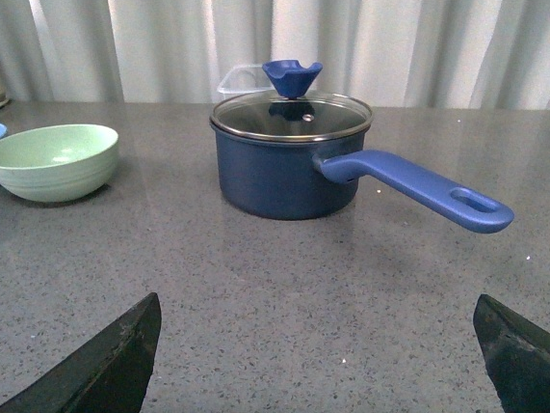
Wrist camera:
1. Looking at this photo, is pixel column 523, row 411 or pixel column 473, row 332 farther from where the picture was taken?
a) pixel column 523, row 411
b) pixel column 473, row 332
b)
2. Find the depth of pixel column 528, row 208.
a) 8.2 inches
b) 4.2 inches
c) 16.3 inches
c)
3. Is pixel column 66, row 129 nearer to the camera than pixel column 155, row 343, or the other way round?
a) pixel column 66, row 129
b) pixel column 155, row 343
b)
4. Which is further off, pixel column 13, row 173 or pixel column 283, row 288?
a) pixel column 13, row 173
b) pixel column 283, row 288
a)
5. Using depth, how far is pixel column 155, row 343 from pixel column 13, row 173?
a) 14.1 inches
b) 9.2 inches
a)
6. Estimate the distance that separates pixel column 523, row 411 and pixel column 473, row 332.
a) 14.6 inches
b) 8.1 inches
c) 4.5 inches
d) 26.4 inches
b)
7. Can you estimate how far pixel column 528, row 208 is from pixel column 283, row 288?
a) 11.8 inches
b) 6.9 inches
a)
